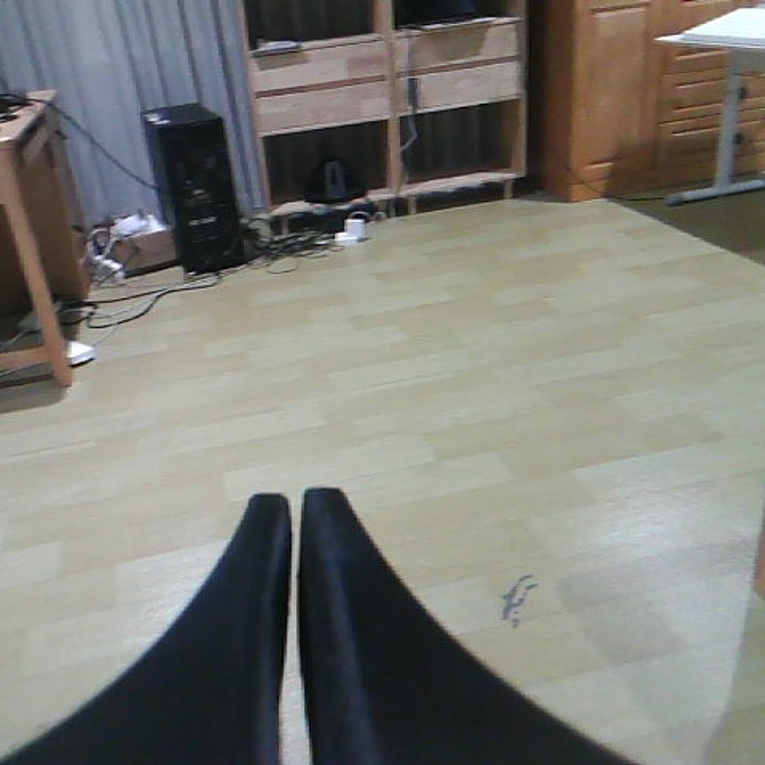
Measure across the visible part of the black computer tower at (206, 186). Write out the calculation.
True size ≈ 29.7 cm
Edges: (160, 195), (234, 181)
Size in pixels = √((234 - 160)² + (195 - 181)²) = 75 px
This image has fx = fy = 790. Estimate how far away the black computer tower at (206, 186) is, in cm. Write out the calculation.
Distance from the camera = focal length × true size / size in pixels = 790 × 29.7 / 75 = 312.8 cm
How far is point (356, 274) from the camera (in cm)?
294.2
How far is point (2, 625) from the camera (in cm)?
145.8
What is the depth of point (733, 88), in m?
3.13
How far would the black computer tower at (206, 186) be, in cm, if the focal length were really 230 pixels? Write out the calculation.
Distance from the camera = focal length × true size / size in pixels = 230 × 29.7 / 75 = 91.1 cm
